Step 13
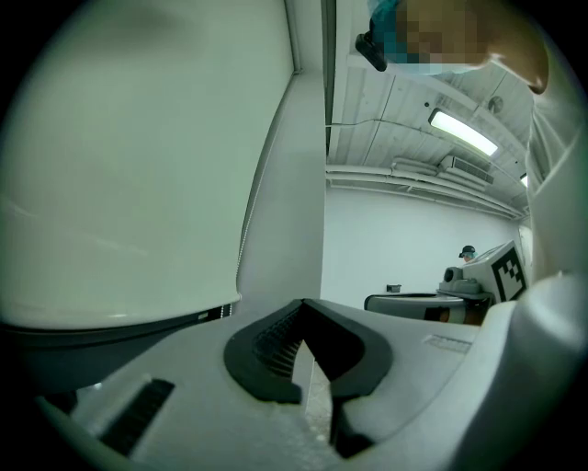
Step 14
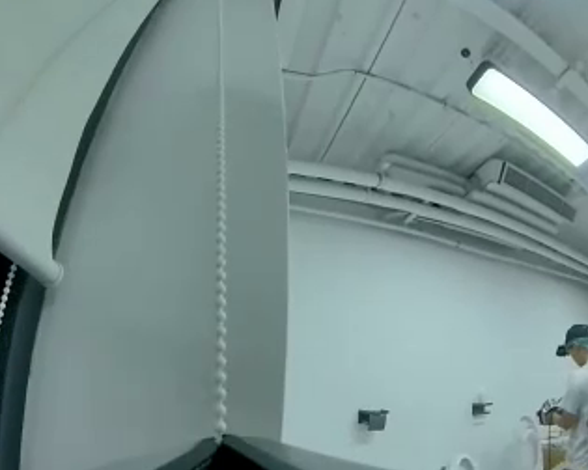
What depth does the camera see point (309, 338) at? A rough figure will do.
1.8 m
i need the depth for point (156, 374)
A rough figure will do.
0.2 m
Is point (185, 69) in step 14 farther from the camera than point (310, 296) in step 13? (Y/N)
Y
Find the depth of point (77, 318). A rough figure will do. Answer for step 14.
0.2 m
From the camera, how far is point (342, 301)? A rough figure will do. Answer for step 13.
1.6 m
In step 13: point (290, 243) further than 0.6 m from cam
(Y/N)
N
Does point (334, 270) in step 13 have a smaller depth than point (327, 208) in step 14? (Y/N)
Y
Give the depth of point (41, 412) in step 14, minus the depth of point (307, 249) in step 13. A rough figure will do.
-0.2 m
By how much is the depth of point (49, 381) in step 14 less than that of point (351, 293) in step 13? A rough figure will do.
1.5 m
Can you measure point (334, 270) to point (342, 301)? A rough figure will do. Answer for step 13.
0.4 m
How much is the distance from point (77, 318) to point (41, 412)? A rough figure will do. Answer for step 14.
0.1 m
